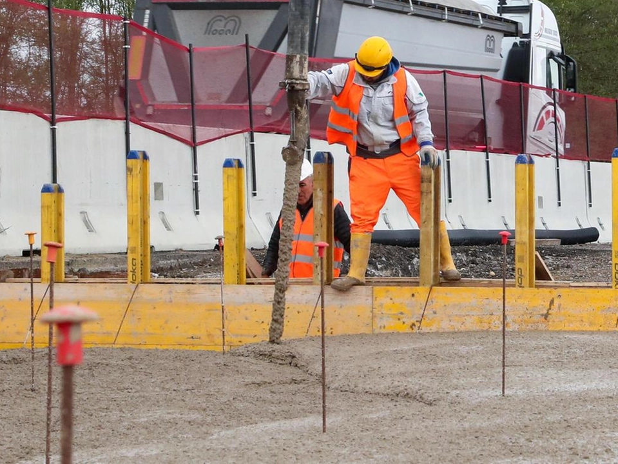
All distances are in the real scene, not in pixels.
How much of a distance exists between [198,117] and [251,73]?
154 centimetres

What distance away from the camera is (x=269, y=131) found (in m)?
31.6

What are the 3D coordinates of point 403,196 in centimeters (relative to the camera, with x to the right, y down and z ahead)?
(73, -27, 1772)

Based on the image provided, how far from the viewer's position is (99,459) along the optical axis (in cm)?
1036

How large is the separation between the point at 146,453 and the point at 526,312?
6307 mm

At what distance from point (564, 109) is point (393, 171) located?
85.9ft

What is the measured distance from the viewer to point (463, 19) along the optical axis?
1510 inches

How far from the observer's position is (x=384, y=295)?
16.7m

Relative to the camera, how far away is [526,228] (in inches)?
667

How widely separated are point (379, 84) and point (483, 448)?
777 cm

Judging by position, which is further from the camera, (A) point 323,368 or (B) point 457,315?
(B) point 457,315

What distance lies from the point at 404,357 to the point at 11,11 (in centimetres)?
1200

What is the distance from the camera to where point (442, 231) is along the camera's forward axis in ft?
58.2

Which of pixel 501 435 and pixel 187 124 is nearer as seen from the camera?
pixel 501 435

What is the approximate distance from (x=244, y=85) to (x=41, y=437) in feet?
64.7

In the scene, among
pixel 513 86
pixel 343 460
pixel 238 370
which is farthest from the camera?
pixel 513 86

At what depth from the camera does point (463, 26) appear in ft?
127

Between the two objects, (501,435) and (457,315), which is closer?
(501,435)

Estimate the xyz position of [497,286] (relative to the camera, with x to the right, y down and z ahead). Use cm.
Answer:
(137, 40, 1665)

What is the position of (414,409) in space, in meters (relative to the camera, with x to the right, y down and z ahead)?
(0.54, 0.91, 11.73)

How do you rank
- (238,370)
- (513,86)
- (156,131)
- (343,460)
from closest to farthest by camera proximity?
(343,460)
(238,370)
(156,131)
(513,86)

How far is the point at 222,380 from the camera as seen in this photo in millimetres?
13979

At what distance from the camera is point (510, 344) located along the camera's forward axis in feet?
48.5
